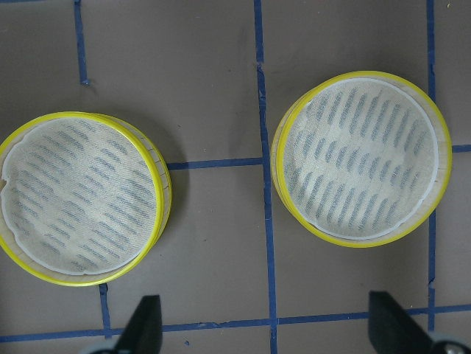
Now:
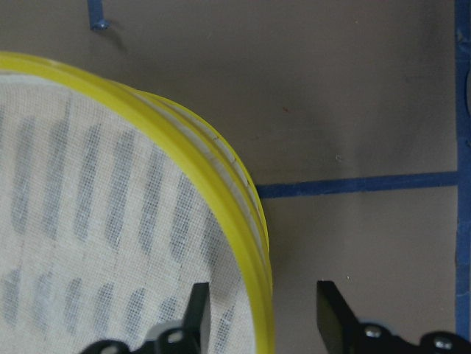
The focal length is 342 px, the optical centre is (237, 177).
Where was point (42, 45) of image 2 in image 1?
[54, 90]
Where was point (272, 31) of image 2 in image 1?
[171, 88]
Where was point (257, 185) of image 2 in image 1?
[167, 163]
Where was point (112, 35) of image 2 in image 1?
[91, 87]
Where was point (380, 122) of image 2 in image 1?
[224, 133]
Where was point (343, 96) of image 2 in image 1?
[206, 120]
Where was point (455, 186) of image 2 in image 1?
[261, 165]
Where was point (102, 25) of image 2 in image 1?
[86, 83]
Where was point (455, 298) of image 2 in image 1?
[265, 220]
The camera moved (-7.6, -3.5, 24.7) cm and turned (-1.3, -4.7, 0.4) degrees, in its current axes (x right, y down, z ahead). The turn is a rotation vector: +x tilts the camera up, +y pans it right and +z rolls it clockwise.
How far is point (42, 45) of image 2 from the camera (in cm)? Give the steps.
Same point in image 1: (54, 90)
Lens distortion: small
Corrected for the turn = (54, 90) rotated by (1.3, 4.7, -0.4) degrees = (87, 86)
Disparity in x = 87 - 42 = 45 px
Pixels from centre = 87 - 237 = -150 px
Depth = (focal length * move right - pixels from centre * move ahead) / disparity = (342 * (-7.6) - (-150) * 24.7) / 45 = (-2599.2 - (-3705)) / 45 = 1105.8 / 45 = 24.6 cm
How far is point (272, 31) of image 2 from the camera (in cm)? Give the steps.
Same point in image 1: (171, 88)
Lens distortion: small
Corrected for the turn = (171, 88) rotated by (1.3, 4.7, -0.4) degrees = (199, 81)
Disparity in x = 199 - 272 = -73 px
Pixels from centre = 199 - 237 = -38 px
Depth = (focal length * move right - pixels from centre * move ahead) / disparity = (342 * (-7.6) - (-38) * 24.7) / (-73) = (-2599.2 - (-938.6)) / (-73) = -1660.6 / (-73) = 22.7 cm
